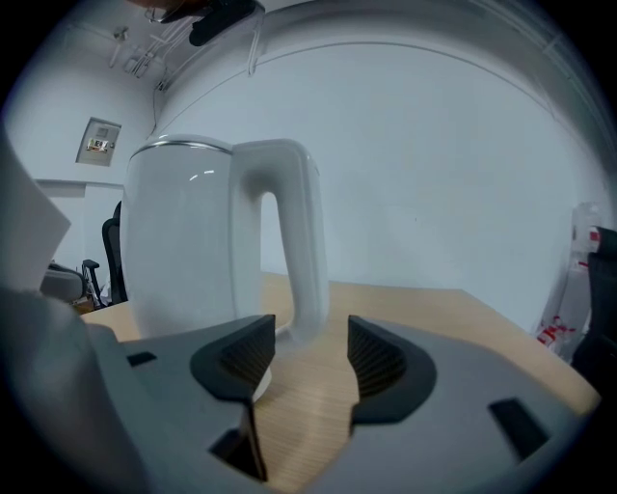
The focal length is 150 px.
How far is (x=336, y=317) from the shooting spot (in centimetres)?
38.0

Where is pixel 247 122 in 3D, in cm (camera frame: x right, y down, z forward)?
(-31.4, -62.9, 56.3)

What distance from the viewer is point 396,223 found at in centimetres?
45.2

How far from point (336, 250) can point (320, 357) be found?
0.34 m

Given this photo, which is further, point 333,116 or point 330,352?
point 333,116

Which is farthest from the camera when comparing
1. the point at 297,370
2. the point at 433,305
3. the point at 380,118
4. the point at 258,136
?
the point at 258,136

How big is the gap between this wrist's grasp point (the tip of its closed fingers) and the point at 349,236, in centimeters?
43.3

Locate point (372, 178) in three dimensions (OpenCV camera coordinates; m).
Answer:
(0.216, -0.239, 0.456)

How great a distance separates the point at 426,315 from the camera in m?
0.33

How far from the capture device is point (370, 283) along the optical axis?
502 mm

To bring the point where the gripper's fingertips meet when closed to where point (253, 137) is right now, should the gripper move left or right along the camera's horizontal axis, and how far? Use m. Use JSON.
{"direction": "left", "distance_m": 0.260}

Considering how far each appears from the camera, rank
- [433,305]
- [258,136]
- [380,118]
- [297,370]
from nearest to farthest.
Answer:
1. [297,370]
2. [433,305]
3. [380,118]
4. [258,136]

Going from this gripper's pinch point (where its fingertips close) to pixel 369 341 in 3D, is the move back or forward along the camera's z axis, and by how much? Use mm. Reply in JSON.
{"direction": "back", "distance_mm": 40}

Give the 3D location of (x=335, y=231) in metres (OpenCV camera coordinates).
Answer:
(0.092, -0.061, 0.514)

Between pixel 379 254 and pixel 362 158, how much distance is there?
344mm

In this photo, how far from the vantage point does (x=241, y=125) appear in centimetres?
57.4

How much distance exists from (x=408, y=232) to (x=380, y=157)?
0.911ft

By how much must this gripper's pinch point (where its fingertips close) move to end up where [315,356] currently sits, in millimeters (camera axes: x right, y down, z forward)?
(19, 187, 173)

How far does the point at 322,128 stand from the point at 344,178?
9.19 inches

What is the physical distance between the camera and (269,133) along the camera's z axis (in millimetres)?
539

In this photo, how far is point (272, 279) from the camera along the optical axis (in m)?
0.58

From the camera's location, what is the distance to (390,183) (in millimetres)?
441

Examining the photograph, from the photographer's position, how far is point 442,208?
397 millimetres

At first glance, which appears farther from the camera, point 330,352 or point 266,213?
point 266,213

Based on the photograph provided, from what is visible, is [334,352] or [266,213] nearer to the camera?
[334,352]

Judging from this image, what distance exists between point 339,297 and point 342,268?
0.366 feet

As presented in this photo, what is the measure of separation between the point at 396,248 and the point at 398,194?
0.19m
